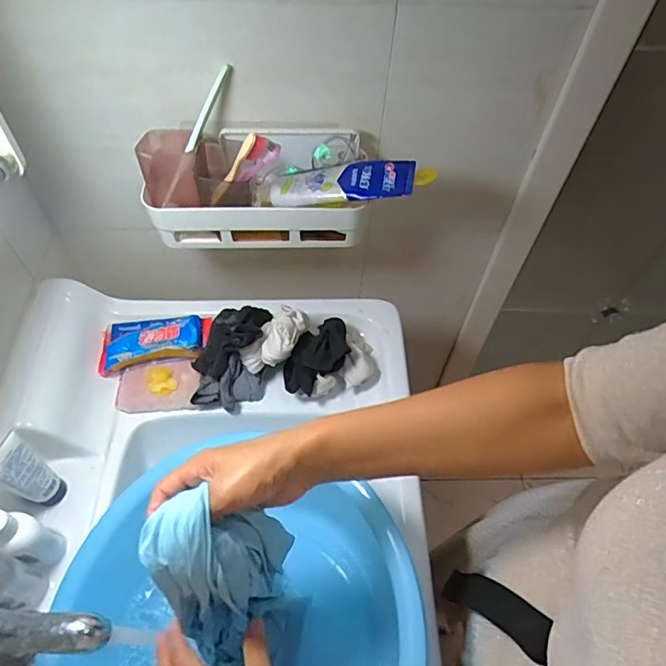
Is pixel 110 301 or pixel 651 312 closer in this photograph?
pixel 110 301

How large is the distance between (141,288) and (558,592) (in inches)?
27.73

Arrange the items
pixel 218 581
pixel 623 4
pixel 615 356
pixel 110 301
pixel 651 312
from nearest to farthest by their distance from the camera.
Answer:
pixel 615 356
pixel 218 581
pixel 623 4
pixel 110 301
pixel 651 312

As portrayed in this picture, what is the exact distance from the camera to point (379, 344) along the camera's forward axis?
0.702 m

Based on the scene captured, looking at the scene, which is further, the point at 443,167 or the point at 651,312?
the point at 651,312

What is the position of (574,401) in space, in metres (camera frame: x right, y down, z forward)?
(0.166, 0.047, 0.349)

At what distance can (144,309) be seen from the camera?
709 millimetres

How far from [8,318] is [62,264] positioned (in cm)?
14.2

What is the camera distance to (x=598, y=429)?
338 mm

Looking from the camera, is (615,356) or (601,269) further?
(601,269)

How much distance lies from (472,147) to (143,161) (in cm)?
38.9

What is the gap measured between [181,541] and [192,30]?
479 millimetres

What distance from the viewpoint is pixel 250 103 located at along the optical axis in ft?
1.876

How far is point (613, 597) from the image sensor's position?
0.234m

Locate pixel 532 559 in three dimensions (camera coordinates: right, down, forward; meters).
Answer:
(0.170, 0.193, 0.432)

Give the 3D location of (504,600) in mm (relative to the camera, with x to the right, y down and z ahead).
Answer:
(139, 217, 411)

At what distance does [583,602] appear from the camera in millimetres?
255

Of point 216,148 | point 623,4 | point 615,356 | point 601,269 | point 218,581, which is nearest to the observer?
point 615,356

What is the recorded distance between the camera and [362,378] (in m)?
0.660

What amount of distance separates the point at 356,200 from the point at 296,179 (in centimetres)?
8.4

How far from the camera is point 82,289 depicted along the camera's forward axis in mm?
684

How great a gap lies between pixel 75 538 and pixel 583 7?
779mm

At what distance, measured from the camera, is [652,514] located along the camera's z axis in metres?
0.234
